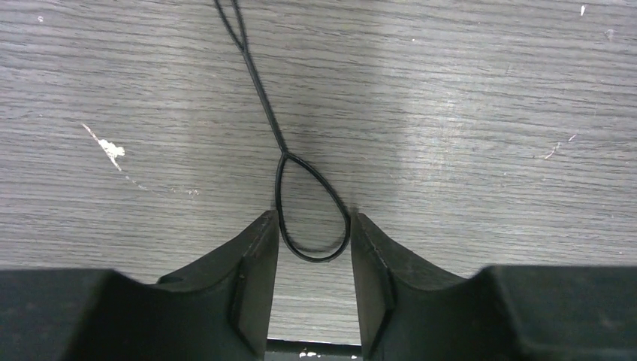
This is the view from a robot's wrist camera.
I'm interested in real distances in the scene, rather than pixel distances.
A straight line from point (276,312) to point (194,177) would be 8.1 centimeters long.
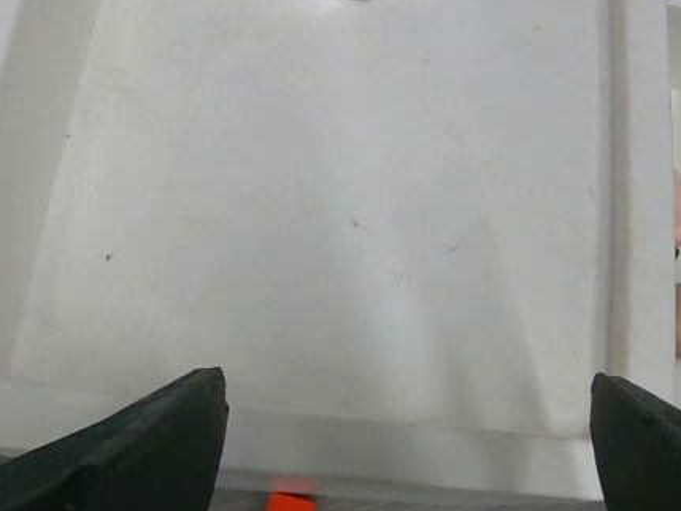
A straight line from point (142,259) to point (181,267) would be 1.1 centimeters long.
